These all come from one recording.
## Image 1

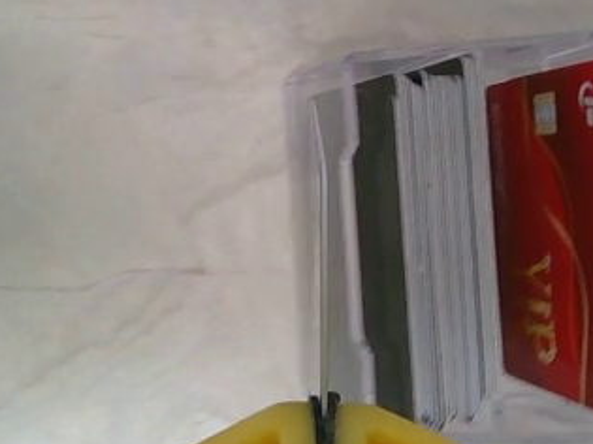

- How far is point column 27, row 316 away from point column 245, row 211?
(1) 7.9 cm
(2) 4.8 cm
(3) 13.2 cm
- 1
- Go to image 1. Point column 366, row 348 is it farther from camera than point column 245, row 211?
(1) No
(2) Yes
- 1
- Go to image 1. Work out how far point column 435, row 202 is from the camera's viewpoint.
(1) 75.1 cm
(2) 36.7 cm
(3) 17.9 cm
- 3
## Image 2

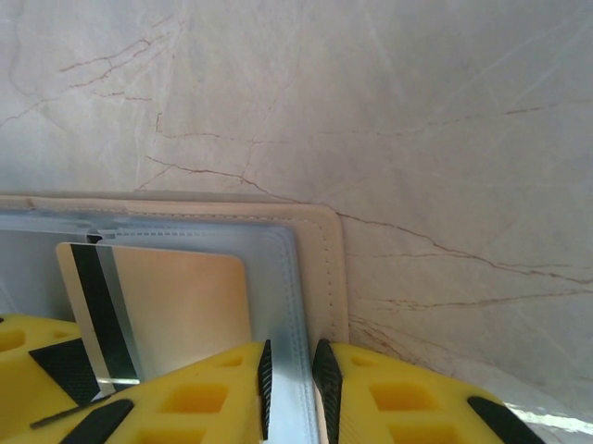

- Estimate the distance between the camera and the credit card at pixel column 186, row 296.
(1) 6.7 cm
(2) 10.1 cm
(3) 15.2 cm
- 2
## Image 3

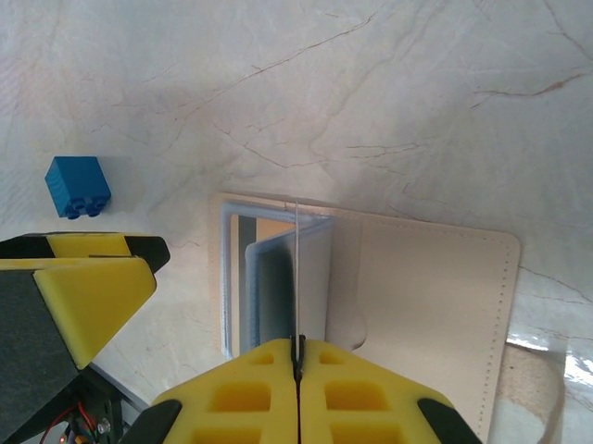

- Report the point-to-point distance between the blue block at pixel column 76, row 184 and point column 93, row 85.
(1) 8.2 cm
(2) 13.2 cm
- 1
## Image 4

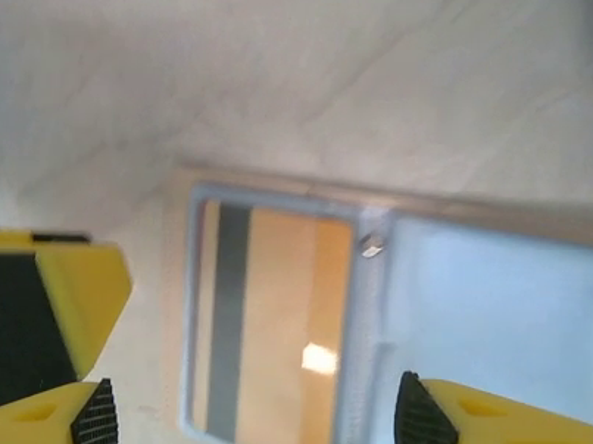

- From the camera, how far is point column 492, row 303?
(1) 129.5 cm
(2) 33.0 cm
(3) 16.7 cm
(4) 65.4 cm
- 3
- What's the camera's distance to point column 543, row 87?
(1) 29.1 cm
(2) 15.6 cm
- 2
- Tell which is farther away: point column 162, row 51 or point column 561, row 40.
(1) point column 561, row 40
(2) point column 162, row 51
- 2
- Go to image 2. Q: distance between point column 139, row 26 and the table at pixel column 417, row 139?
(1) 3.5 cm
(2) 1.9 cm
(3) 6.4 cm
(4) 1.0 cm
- 3
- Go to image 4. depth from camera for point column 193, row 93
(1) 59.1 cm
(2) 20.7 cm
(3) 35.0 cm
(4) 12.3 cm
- 2
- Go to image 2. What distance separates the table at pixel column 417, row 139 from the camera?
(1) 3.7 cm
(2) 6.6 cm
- 2
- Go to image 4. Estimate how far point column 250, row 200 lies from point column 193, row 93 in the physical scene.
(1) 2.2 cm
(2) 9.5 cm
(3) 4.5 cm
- 3
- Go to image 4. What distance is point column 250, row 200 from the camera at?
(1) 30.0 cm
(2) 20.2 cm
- 2
